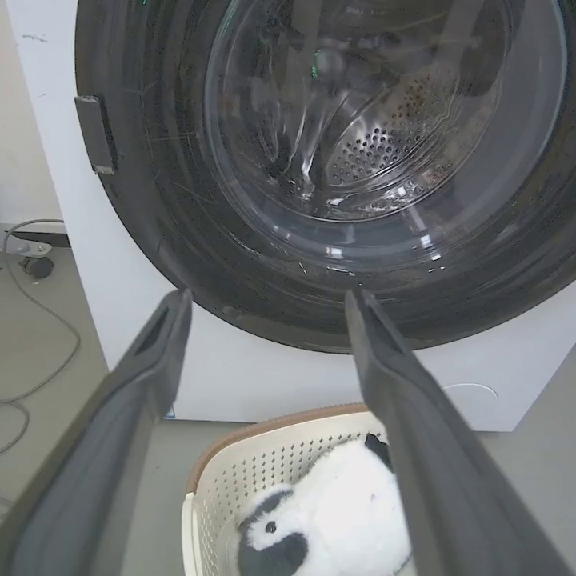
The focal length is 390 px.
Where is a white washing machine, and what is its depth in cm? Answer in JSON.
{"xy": [413, 149], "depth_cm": 39.6}
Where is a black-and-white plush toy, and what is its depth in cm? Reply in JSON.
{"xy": [324, 529], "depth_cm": 41.1}
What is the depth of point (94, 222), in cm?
40.0
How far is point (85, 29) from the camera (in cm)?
27.9
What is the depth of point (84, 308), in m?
0.868
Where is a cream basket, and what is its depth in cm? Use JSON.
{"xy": [264, 457], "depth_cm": 48.5}
